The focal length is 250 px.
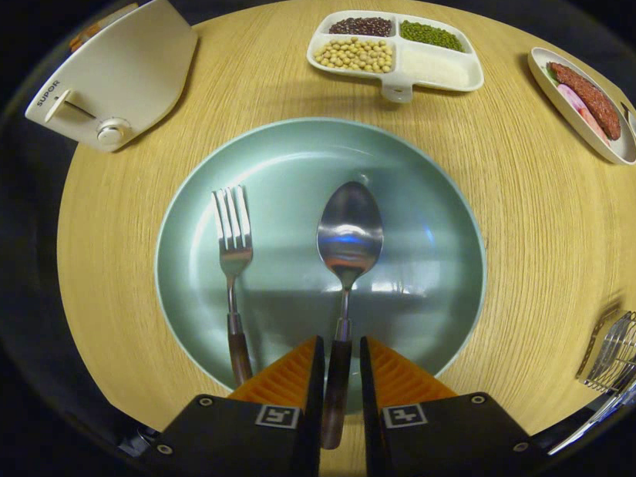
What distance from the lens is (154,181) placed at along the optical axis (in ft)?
0.607

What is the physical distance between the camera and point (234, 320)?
0.141 metres

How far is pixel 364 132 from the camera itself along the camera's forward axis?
131 mm

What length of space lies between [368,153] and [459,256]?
91 millimetres

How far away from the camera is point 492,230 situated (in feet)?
0.498

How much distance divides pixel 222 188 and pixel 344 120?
9.1 cm

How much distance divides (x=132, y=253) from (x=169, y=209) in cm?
9.1

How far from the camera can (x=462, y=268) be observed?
131 millimetres

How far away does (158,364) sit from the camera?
0.174 metres

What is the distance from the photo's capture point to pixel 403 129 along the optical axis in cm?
16.2

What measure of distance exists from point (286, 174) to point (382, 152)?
6.3cm

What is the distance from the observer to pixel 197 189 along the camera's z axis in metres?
0.150

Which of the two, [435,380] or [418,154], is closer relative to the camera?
[435,380]

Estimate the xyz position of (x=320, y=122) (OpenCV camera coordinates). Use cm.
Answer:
(0.0, -7.7, 13.3)

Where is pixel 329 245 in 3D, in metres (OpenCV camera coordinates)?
(0.007, 0.005, 0.148)

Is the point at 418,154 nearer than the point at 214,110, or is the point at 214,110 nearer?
the point at 418,154

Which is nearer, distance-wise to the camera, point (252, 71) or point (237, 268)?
point (237, 268)
